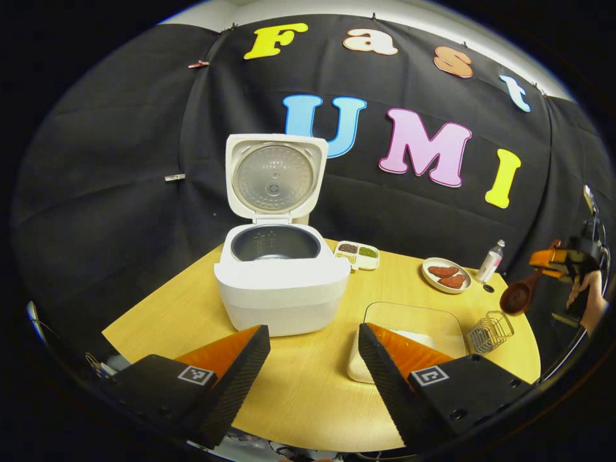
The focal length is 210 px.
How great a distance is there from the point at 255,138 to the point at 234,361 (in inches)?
17.89

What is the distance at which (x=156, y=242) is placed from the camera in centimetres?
76.2

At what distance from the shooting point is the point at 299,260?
0.328m

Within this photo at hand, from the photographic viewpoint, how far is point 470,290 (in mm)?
509

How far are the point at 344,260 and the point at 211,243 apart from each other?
0.864 metres

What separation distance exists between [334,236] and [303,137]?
50.9 cm

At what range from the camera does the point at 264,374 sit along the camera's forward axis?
0.278m

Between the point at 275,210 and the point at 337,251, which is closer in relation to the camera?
the point at 275,210

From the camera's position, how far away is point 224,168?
854 mm

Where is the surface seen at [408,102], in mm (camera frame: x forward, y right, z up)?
(566, 376, 558)

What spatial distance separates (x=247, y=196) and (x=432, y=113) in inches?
29.69

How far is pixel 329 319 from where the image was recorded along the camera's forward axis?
35.5cm

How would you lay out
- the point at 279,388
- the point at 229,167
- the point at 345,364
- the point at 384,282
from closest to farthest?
1. the point at 279,388
2. the point at 345,364
3. the point at 229,167
4. the point at 384,282

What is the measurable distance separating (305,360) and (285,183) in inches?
17.95

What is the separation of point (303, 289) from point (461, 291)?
21.19 inches

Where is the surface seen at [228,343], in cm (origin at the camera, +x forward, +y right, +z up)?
(10.6, -5.2, -8.1)

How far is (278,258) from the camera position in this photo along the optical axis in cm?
57.2

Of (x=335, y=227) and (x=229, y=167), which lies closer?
(x=229, y=167)

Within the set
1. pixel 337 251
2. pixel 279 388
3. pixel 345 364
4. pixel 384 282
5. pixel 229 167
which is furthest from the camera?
pixel 337 251

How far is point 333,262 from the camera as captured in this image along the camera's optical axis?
0.328 metres

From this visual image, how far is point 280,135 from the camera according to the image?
420 millimetres

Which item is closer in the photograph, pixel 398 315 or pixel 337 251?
pixel 398 315

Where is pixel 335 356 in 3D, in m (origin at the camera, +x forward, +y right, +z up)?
(0.330, 0.052, -0.279)
